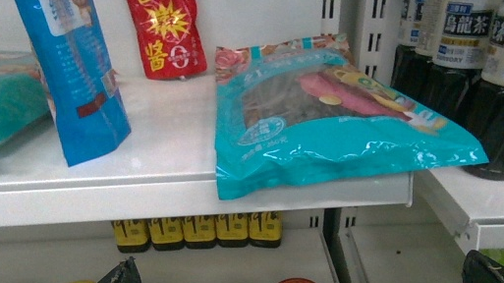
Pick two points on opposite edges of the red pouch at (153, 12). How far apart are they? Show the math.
Actual span ≈ 9.4 cm
Opposite edges: (131, 18), (195, 2)
Apparent span = √((195 − 131)² + (18 − 2)²) = 66 px
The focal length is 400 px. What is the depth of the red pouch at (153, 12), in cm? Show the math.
Depth = focal length × actual span ÷ apparent span = 400 × 9.4 ÷ 66 = 57.0 cm
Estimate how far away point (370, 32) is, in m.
0.61
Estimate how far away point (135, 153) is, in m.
0.37
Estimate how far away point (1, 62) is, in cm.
45.1
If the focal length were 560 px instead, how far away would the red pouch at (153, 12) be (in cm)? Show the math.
Depth = focal length × actual span ÷ apparent span = 560 × 9.4 ÷ 66 = 79.8 cm
